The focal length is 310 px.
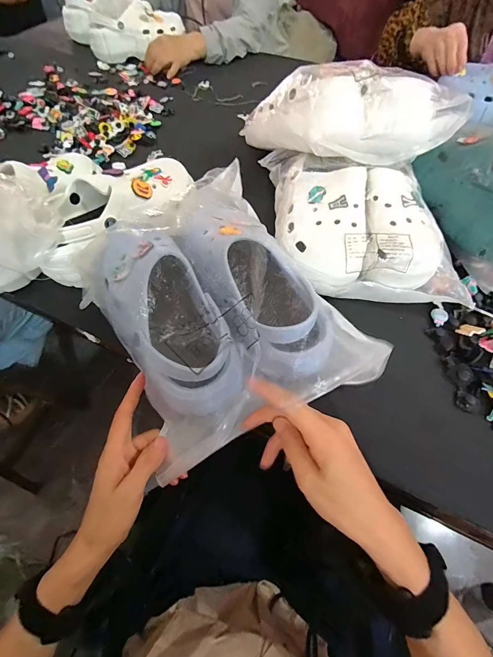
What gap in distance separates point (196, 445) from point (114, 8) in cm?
107.0

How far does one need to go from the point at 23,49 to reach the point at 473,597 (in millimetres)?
1900

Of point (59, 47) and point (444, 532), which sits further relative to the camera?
point (444, 532)

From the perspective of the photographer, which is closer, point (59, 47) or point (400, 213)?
point (400, 213)

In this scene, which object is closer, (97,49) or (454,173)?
(454,173)

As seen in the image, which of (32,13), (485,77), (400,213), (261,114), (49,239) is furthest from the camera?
(32,13)

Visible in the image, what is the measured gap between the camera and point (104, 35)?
790 millimetres

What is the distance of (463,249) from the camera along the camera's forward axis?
0.449m

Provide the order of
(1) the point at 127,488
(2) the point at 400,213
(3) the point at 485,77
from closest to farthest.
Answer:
(1) the point at 127,488 → (2) the point at 400,213 → (3) the point at 485,77

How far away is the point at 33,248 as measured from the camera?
346 millimetres

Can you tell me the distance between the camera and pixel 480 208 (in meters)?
0.429

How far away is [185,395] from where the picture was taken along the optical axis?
1.019 ft

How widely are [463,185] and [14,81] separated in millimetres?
1063

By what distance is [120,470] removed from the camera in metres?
0.290

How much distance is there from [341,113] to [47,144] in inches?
21.92

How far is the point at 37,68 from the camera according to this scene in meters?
0.819

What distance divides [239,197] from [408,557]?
0.436 metres

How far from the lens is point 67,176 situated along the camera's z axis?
436 millimetres

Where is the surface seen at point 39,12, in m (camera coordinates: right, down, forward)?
(-0.843, -1.288, 1.277)

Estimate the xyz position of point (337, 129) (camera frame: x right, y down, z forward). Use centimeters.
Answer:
(12.7, -27.9, 43.9)

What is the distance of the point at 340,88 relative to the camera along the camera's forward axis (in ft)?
1.371

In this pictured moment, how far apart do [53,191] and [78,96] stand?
46.7cm

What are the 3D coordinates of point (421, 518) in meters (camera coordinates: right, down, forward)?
(0.563, 0.610, 1.007)
